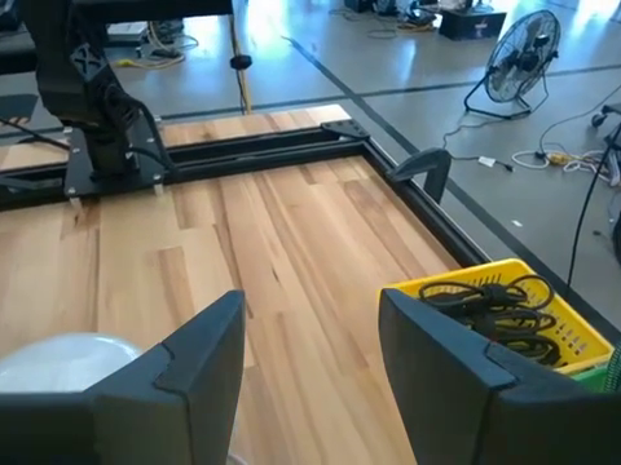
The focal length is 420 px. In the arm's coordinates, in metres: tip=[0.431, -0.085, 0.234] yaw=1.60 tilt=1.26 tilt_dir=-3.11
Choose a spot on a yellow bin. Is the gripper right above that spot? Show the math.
Yellow bin: pixel (585, 348)
Going straight down, the gripper lands: below the image
Gap right in the image ≈ 0.239 m
Gap up in the image ≈ 0.131 m
Image right, in the arm's axes = (cos(yaw), sin(yaw)) = (cos(1.60), sin(1.60)) = (-0.029, 1.000)
Image up, in the arm's axes = (-sin(yaw), cos(yaw)) = (-1.000, -0.029)
Move = gap right × image right + gap up × image up = 0.239 × (-0.029, 1.000) + 0.131 × (-1.000, -0.029) = (-0.138, 0.235) m
New position = tip + move = (0.431, -0.085) + (-0.138, 0.235) = (0.293, 0.150) m
Length of the move = √((-0.138)² + 0.235²) = 0.273 m
Lined up (within 0.02 m)? 0.273 ≥ 0.02, so no
